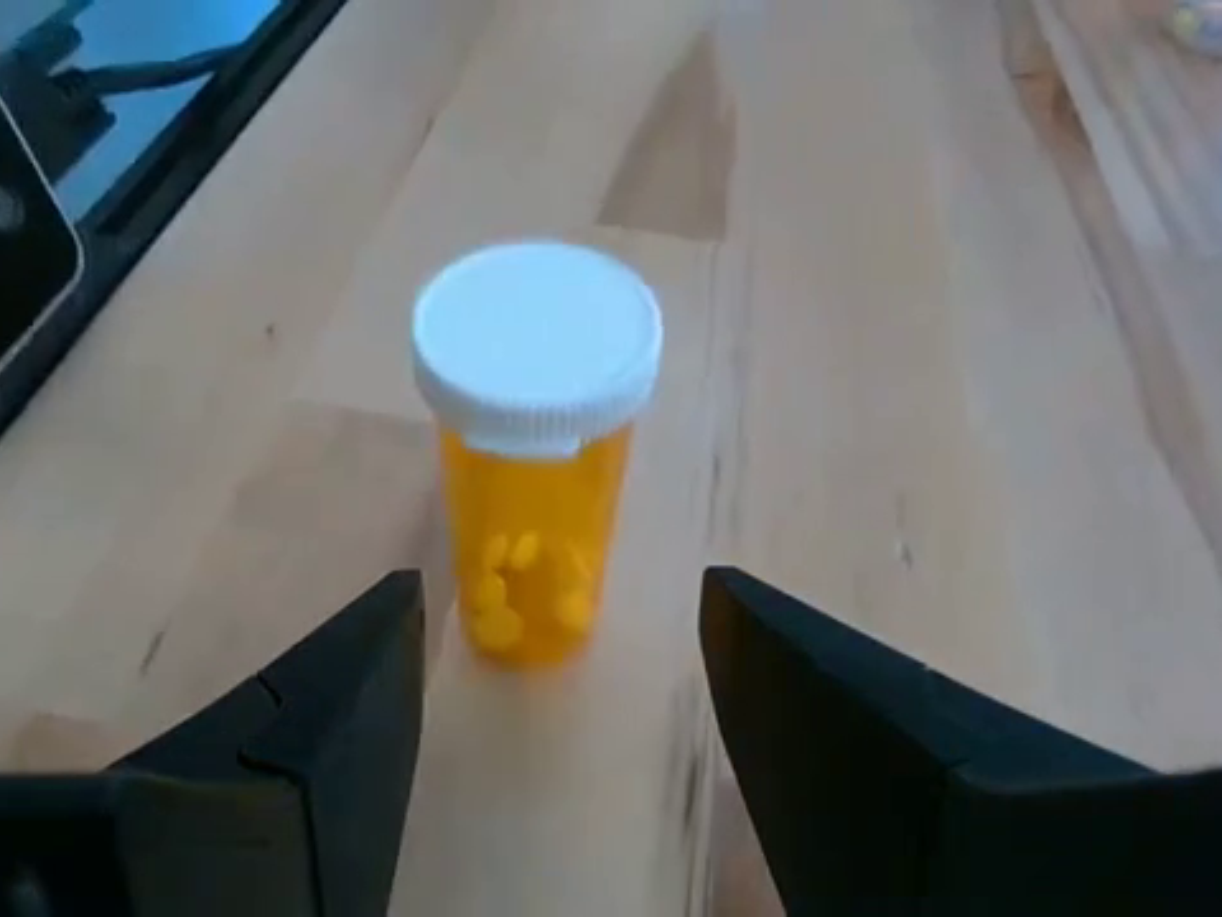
### What's the depth to the white cap near 535,314 (m)?
around 0.087 m

### How far should the jaws open to grab the white cap near 535,314 (m)?
around 0.025 m

